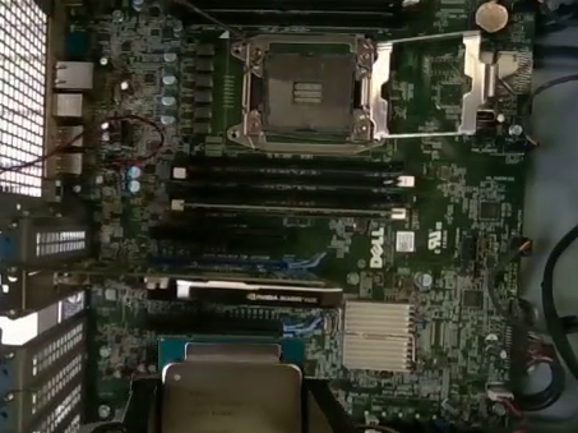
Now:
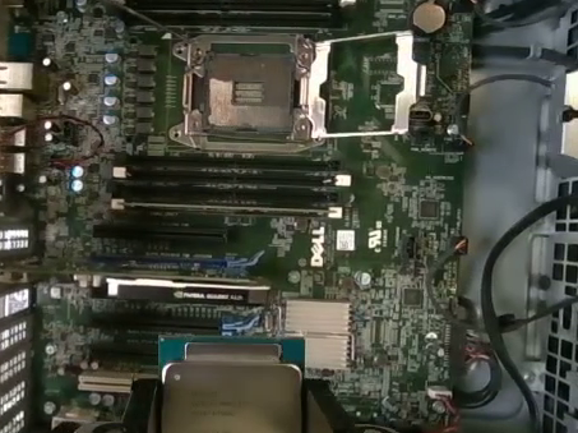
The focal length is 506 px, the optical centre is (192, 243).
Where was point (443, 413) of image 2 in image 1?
[503, 415]
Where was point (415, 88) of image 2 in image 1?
[483, 89]
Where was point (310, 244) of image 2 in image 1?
[369, 245]
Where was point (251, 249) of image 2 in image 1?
[311, 251]
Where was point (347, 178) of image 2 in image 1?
[411, 178]
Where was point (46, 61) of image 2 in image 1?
[103, 61]
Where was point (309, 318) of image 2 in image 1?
[368, 320]
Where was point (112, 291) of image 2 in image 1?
[183, 293]
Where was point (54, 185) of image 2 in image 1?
[109, 186]
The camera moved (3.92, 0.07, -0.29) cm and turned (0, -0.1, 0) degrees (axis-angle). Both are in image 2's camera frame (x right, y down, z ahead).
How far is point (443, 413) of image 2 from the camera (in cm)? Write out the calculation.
Same point in image 1: (503, 415)
Lens distortion: small
With the camera's turn undone = (503, 415) rotated by (0, 0.1, 0) degrees = (504, 415)
Parallax in x = 504 − 443 = 61 px
Pixels from centre = 504 − 192 = 312 px
Depth = (focal length × move right − pixels from centre × move ahead) ÷ parallax = (506 × 3.92 − 312 × (-0.29)) ÷ 61 = (1983.52 − (-90.48)) ÷ 61 = 2074 ÷ 61 = 34.0 cm
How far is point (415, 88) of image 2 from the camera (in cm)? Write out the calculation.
Same point in image 1: (483, 89)
Lens distortion: small
With the camera's turn undone = (483, 89) rotated by (0, 0.1, 0) degrees = (484, 89)
Parallax in x = 484 − 415 = 69 px
Pixels from centre = 484 − 192 = 292 px
Depth = (focal length × move right − pixels from centre × move ahead) ÷ parallax = (506 × 3.92 − 292 × (-0.29)) ÷ 69 = (1983.52 − (-84.68)) ÷ 69 = 2068.2 ÷ 69 = 30.0 cm
